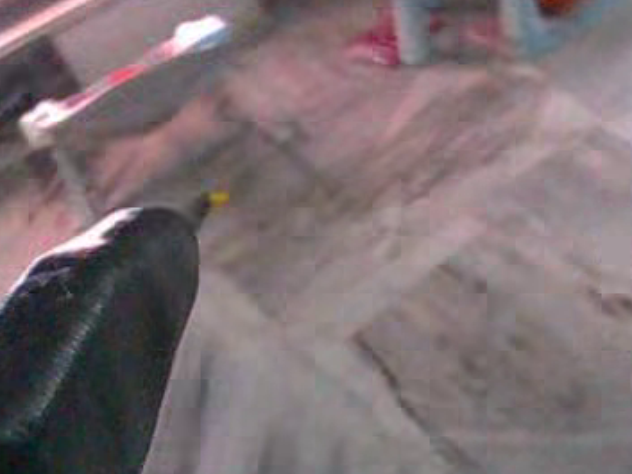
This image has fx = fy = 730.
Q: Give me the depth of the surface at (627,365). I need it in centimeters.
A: Close to 92 cm.
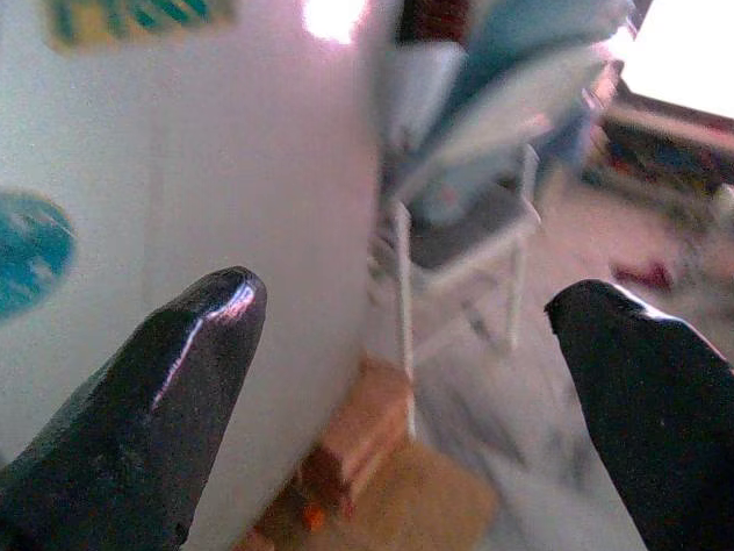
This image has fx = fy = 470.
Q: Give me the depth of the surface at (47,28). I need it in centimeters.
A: Close to 20 cm.
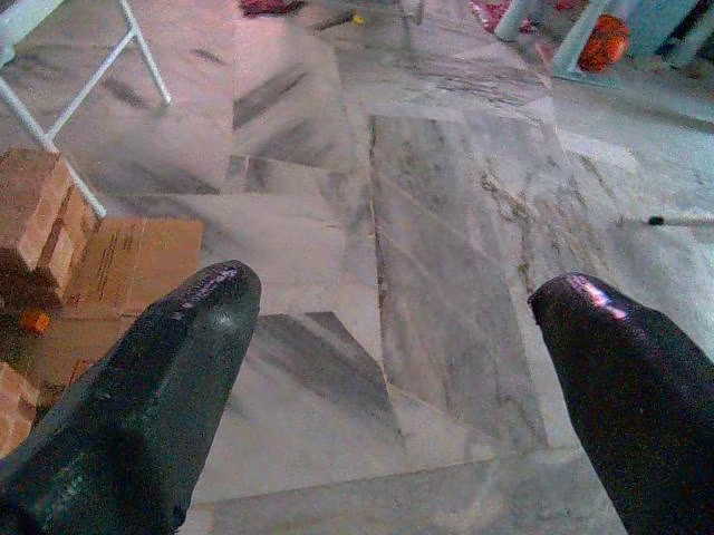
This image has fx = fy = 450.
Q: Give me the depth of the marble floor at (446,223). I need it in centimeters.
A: Close to 110 cm.
